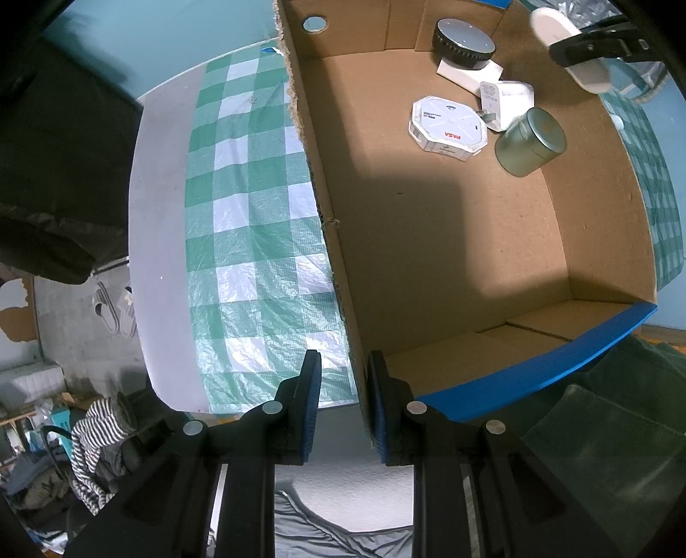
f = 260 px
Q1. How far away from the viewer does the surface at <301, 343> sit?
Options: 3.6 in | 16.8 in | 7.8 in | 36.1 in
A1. 7.8 in

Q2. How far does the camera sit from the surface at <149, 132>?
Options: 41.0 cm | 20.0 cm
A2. 20.0 cm

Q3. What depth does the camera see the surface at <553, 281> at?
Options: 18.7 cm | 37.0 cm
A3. 18.7 cm

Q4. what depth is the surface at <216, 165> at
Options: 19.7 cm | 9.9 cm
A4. 19.7 cm

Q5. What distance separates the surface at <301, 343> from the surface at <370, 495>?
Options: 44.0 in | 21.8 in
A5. 21.8 in

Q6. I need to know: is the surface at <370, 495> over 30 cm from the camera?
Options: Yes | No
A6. Yes

